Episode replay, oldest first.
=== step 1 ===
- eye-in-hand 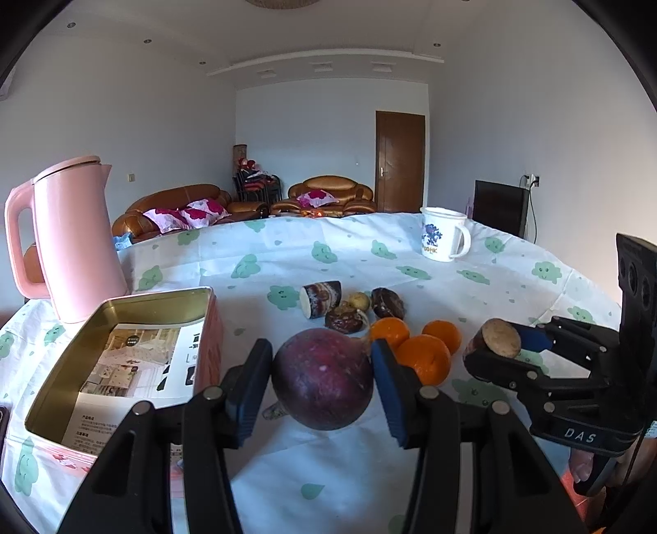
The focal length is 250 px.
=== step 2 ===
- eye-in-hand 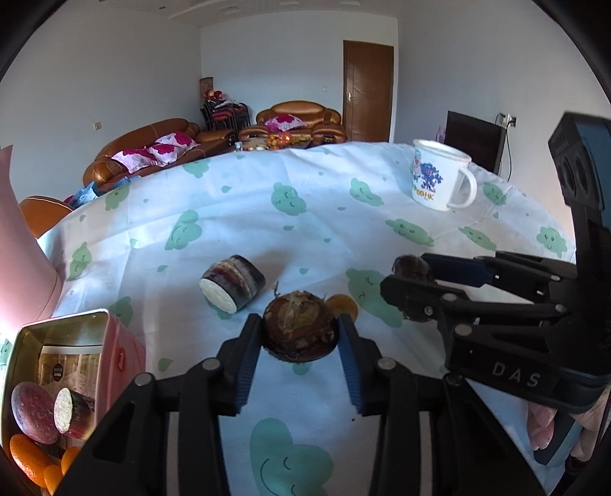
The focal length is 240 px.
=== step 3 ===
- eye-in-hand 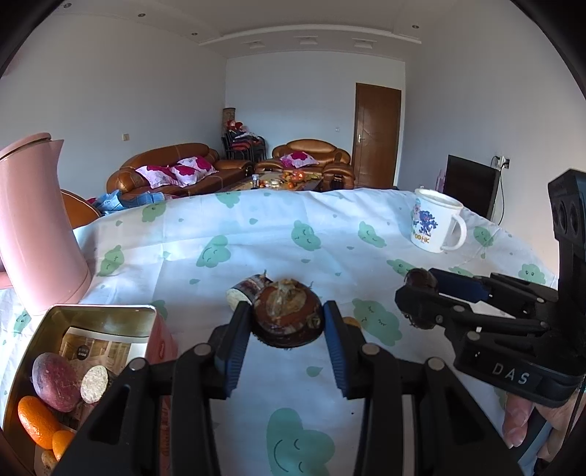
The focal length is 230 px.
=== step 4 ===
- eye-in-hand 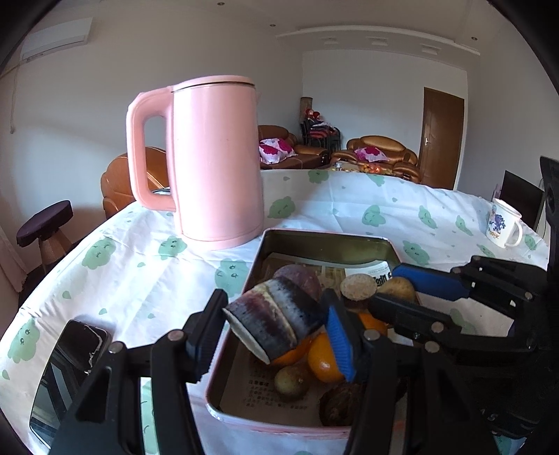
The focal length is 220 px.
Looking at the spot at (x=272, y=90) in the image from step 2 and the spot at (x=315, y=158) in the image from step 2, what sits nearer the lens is the spot at (x=315, y=158) in the image from step 2.
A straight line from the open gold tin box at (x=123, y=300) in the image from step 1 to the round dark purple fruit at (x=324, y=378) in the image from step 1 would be 26.2 cm long.
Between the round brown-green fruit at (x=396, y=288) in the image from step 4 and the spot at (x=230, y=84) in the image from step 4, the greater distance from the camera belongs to the spot at (x=230, y=84) in the image from step 4.
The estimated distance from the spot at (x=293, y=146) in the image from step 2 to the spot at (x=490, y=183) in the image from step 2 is 185.1 cm.
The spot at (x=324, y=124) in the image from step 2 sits 301.2 cm from the camera.
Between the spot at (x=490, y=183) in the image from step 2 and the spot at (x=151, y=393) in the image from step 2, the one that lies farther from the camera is the spot at (x=490, y=183) in the image from step 2.
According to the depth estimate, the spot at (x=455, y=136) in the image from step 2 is 132.7 cm from the camera.
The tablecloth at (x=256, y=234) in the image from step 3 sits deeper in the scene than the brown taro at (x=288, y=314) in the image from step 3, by 24.1 cm.
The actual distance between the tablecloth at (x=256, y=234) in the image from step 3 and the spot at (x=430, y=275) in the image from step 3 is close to 26.2 cm.
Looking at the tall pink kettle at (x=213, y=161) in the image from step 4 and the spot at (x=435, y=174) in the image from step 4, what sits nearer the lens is the tall pink kettle at (x=213, y=161) in the image from step 4.
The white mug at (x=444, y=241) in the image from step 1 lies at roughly 43.9 cm from the camera.
